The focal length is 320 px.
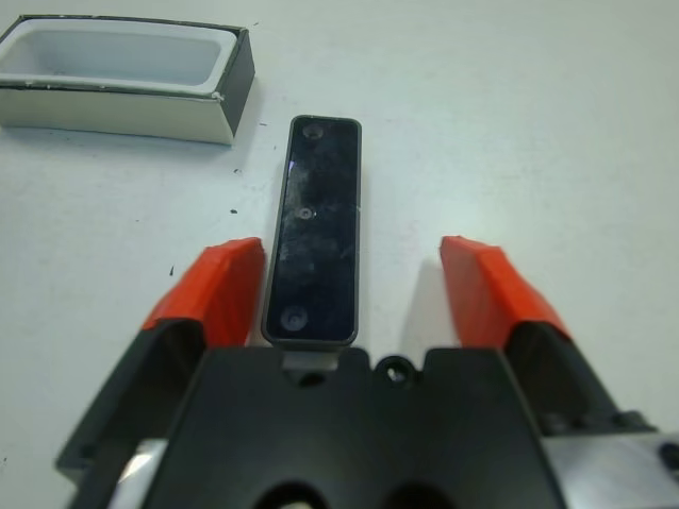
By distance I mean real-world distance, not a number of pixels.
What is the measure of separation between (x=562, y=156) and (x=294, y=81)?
0.129 metres

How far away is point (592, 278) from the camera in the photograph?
115 millimetres

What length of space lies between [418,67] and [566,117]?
7.7 cm

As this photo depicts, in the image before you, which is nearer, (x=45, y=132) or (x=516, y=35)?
(x=45, y=132)

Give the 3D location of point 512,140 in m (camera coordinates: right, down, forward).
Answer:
(0.079, -0.052, 0.146)

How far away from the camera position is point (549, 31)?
0.189 m

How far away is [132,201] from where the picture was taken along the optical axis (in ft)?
0.400

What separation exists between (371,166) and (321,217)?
0.143ft

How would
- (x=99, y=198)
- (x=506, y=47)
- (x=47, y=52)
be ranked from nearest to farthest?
1. (x=99, y=198)
2. (x=47, y=52)
3. (x=506, y=47)

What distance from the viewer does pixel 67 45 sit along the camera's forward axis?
0.142m

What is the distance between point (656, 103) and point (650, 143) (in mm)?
36

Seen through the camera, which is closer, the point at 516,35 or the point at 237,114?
the point at 237,114

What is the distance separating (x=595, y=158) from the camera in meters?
0.143

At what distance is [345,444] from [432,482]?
0.041 ft

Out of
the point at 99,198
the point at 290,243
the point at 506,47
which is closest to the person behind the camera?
the point at 290,243

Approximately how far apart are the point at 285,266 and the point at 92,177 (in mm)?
90

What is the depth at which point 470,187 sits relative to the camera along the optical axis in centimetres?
13.2

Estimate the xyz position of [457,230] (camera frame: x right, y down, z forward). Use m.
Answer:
(0.046, -0.009, 0.122)

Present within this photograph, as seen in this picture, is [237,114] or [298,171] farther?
[237,114]

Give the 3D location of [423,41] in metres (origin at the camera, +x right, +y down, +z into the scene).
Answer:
(0.045, -0.115, 0.177)

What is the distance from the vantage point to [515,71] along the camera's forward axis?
16.9 centimetres

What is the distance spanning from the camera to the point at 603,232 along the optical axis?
12.4 centimetres

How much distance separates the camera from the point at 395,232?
12.1 cm
